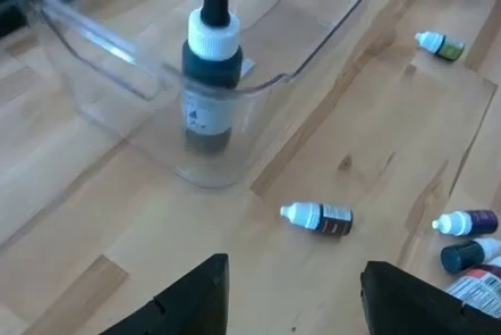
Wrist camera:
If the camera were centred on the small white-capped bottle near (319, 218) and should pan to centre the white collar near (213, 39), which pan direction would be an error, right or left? right
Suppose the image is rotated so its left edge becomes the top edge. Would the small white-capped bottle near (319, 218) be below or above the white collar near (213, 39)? below
